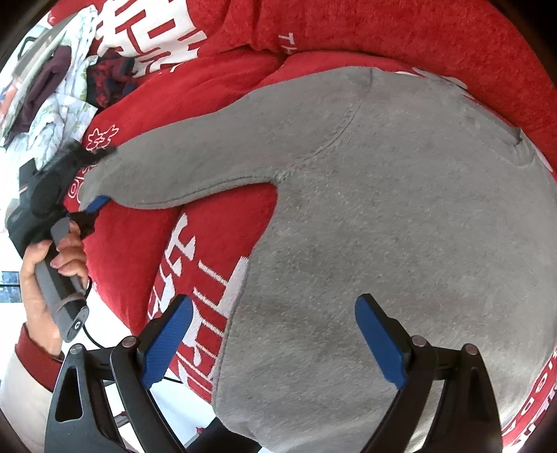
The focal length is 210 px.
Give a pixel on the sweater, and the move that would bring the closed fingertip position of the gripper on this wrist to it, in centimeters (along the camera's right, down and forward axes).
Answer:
(400, 208), offset (9.3, -5.8, 0.9)

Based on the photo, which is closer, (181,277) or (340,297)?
(340,297)

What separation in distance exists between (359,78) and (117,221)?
363 millimetres

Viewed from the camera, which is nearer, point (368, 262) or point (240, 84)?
point (368, 262)

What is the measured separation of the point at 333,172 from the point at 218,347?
0.587 feet

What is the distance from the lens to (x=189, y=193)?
219mm

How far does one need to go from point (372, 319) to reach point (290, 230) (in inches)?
3.51

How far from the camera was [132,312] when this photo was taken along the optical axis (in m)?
0.245

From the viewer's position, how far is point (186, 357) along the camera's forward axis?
188 millimetres

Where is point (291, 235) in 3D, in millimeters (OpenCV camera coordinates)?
(14, -2, 156)

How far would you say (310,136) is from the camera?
17.8 cm

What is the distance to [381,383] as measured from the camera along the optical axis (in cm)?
11.6

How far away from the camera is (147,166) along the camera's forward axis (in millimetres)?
250

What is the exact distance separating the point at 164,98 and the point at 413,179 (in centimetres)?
36.7

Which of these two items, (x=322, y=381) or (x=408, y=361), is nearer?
(x=408, y=361)

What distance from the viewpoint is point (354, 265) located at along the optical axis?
0.138 meters

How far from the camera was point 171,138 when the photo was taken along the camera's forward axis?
0.246 metres

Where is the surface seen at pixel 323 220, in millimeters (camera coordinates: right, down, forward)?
(37, -13, 153)
